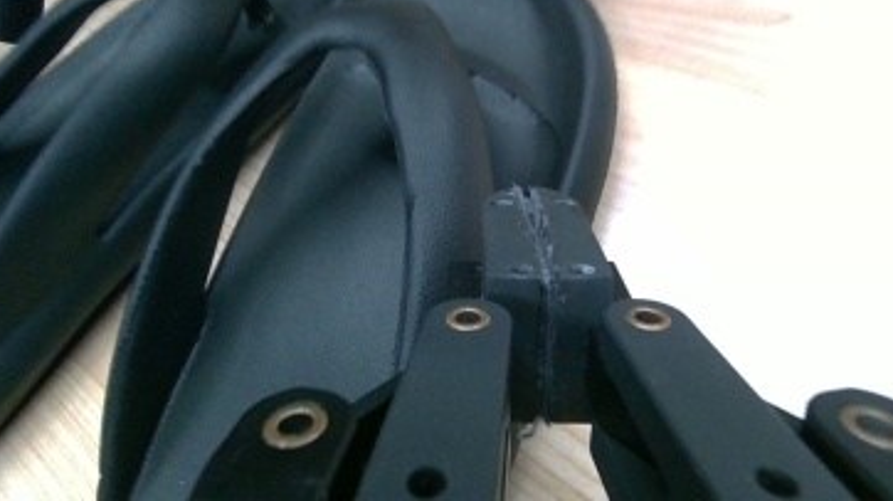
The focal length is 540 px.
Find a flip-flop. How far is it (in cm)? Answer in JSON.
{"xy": [358, 225], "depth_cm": 17.8}
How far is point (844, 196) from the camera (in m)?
0.155
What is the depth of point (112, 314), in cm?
19.8
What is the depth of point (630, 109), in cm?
18.5
